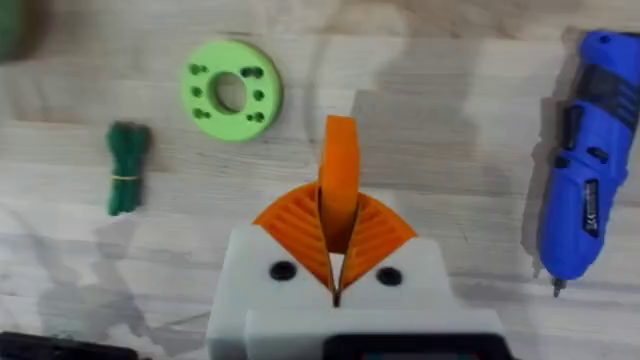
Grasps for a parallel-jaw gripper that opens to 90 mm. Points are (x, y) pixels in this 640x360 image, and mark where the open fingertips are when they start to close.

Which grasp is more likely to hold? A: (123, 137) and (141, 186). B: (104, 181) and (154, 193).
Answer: B

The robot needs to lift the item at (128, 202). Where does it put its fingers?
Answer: [[108, 157], [157, 167]]

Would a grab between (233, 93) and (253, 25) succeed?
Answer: Yes

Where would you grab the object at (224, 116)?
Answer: [[214, 30], [234, 88]]

